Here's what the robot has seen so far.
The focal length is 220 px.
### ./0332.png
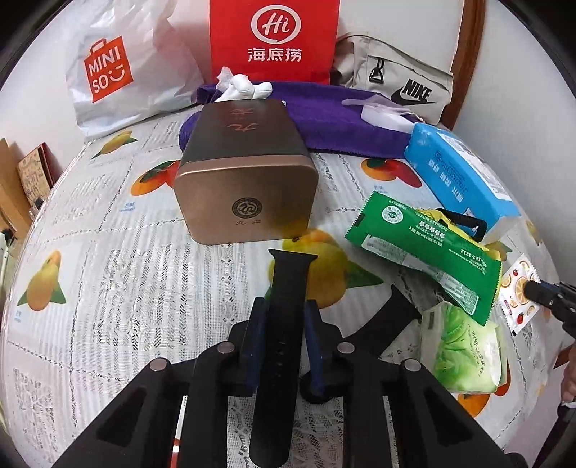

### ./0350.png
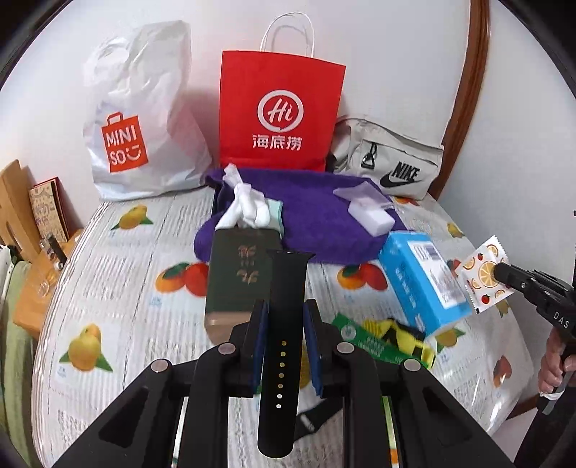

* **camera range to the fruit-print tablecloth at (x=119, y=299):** 220 mm
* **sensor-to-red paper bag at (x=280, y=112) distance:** 352 mm
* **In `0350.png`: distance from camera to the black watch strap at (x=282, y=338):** 114 mm
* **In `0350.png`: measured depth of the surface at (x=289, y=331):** 116 mm
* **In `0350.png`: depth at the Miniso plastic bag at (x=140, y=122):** 239 mm
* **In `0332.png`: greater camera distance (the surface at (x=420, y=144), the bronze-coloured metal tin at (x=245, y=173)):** the surface at (x=420, y=144)
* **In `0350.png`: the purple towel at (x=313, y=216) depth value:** 384 mm
